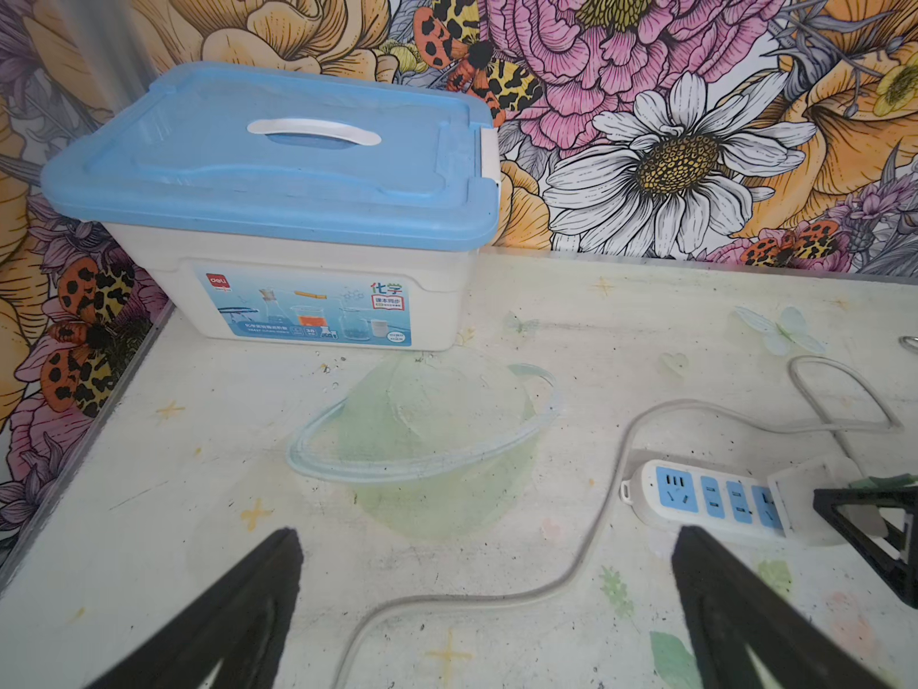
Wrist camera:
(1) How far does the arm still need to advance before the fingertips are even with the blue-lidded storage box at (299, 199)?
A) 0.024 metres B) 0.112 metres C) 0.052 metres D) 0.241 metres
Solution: D)
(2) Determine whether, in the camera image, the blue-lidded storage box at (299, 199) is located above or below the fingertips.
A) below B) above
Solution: B)
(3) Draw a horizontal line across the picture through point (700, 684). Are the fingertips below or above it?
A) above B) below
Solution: A)
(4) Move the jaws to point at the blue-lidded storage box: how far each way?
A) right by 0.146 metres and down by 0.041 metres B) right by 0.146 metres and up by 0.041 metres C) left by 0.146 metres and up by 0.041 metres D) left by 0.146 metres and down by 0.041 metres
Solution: C)
